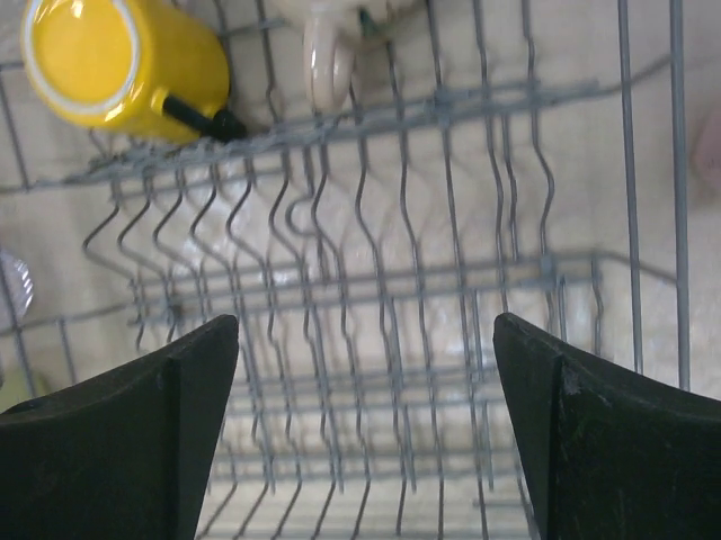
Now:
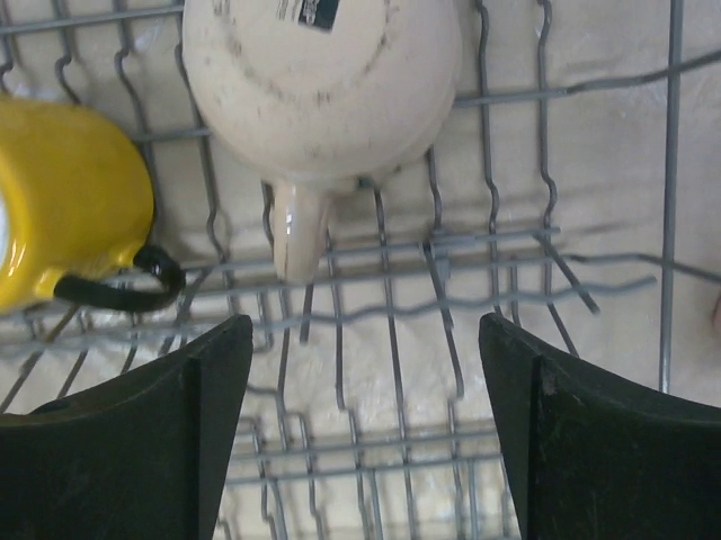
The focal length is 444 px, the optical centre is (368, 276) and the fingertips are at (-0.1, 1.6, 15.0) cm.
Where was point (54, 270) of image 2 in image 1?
[163, 88]
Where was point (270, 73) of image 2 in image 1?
out of view
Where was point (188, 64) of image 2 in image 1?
out of view
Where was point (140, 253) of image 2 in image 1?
[219, 113]
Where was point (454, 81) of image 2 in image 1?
out of view
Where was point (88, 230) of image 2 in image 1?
[185, 73]
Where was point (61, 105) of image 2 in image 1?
[168, 5]
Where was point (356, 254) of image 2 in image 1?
[376, 112]
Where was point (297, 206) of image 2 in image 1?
[319, 36]
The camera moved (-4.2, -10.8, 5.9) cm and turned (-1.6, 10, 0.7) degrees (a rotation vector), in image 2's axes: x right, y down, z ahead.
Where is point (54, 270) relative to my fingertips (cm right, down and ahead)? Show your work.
In image 1: (163, 88)
Lens distortion: small
With the camera's turn undone = (163, 88) rotated by (1.6, -10, -0.7) degrees = (53, 55)
Disparity in y = 55 - 270 = -215 px
Pixels from centre = 55 - 276 = -221 px
Depth = (focal length × move down - pixels from centre × move ahead) / disparity = (444 × (-10.8) - (-221) × 5.9) / (-215) = (-4795.2 - (-1303.9)) / (-215) = -3491.3 / (-215) = 16.2 cm
Right of the camera ≈ -11.6 cm
Down from the camera ≈ -0.2 cm
Offset = (right, down, depth) - fingertips = (-11.6, -0.2, 16.2) - (-0.1, 1.6, 15.0) = (-11.5, -1.8, 1.2) cm
Is that point where the fingertips would close? no
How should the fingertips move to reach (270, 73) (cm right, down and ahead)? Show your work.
In image 1: out of view, so can't triangulate
Depth by eye ≈ 13.3 cm
Right of the camera = (x - centre x) × depth / focal length = (270 - 368) × 13.3 / 444 = -2.9 cm
Down from the camera = (y - centre y) × depth / focal length = (73 - 276) × 13.3 / 444 = -6.1 cm
Offset = (right, down, depth) - fingertips = (-2.9, -6.1, 13.3) - (-0.1, 1.6, 15.0) = (-2.8, -7.7, -1.7) cm
Is that point where the fingertips would close? no
